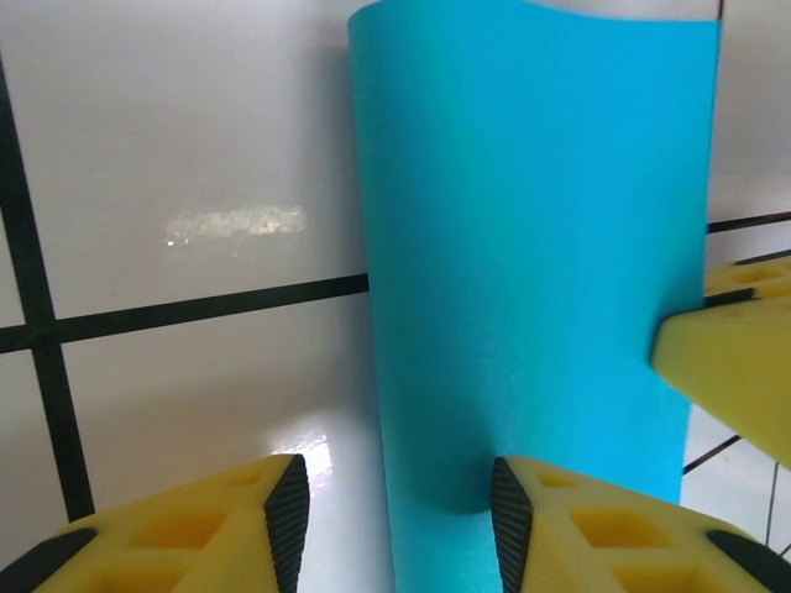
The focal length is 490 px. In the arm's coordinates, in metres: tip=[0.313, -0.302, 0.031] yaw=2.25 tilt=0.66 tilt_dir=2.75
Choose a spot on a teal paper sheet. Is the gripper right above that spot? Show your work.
Teal paper sheet: at (534, 138)
Spot straight below the gripper: (392, 471)
Error right in the picture ≈ 0.023 m
Error up in the picture ≈ 0.064 m
Picture right, in the arm's axes = (cos(yaw), sin(yaw)) = (cos(2.25), sin(2.25)) = (-0.628, 0.778)
Picture up, in the arm's axes = (-sin(yaw), cos(yaw)) = (-0.778, -0.628)
Move = error right · picture right + error up · picture up = 0.023 · (-0.628, 0.778) + 0.064 · (-0.778, -0.628) = (-0.064, -0.022) m
Goal = tip + move = (0.313, -0.302) + (-0.064, -0.022) = (0.249, -0.324) m
Length of the move = √((-0.064)² + (-0.022)²) = 0.068 m
Lined up (within 0.02 m)? 0.068 ≥ 0.02, so no
